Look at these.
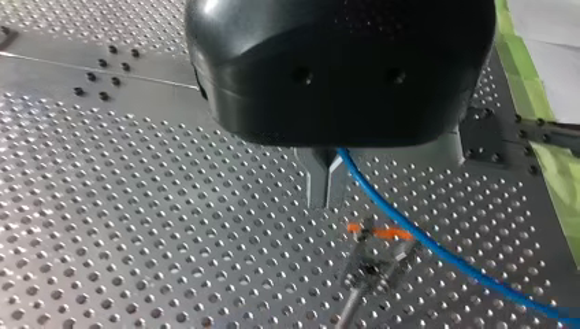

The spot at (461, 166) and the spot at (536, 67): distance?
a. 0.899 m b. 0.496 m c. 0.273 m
c
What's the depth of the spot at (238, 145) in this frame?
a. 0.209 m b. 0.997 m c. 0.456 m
c
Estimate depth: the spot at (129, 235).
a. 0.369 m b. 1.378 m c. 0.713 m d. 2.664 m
a
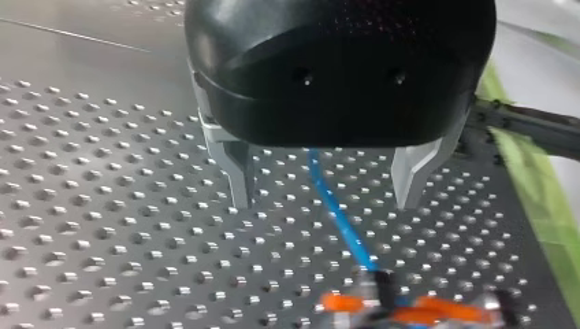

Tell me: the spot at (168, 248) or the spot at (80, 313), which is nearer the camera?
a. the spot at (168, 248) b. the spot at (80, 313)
b
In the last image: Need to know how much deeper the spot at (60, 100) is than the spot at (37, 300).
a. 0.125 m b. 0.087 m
b
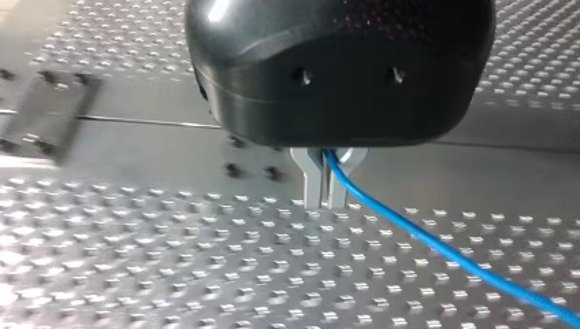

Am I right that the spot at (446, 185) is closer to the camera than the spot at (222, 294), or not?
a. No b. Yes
a
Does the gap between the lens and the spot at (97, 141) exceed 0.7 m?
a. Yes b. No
b
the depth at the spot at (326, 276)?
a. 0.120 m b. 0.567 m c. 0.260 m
c
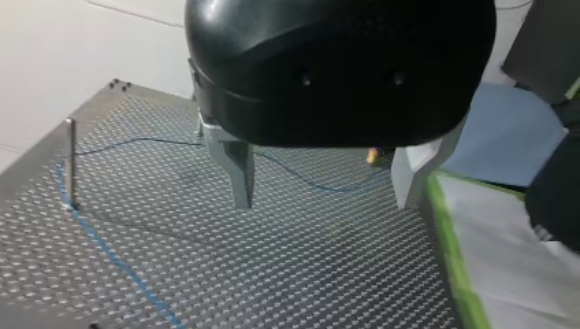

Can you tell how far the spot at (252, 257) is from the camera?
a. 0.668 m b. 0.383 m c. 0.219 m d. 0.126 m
a
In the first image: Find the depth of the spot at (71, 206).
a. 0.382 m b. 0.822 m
a
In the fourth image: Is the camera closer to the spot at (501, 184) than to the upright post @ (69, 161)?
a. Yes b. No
b
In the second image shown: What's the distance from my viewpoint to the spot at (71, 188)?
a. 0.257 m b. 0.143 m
a
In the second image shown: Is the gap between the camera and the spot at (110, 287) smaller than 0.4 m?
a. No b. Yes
b
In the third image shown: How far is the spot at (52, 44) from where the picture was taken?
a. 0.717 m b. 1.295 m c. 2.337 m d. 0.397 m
d
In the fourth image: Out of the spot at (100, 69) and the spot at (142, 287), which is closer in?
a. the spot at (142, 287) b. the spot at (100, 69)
a
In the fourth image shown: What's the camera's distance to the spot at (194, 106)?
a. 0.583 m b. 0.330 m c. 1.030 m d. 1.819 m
c
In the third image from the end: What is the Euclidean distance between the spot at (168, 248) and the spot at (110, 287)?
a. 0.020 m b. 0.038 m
b
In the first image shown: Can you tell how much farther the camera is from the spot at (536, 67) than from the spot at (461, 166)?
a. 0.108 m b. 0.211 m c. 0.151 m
c
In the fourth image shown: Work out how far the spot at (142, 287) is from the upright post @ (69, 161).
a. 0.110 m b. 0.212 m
b
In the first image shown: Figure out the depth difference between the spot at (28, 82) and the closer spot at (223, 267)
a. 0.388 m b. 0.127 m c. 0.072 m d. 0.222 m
b
